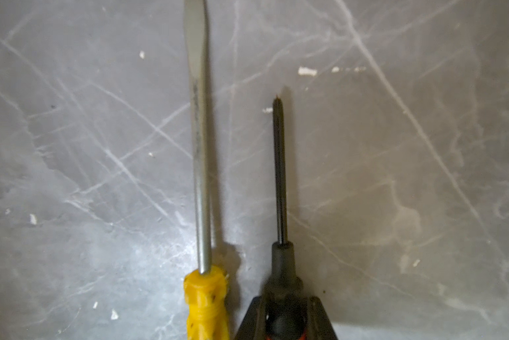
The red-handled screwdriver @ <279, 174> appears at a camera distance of 8 centimeters.
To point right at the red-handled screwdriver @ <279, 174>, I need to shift 0 centimeters to the left and 5 centimeters up.
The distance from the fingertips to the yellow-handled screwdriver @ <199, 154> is 7 centimeters.
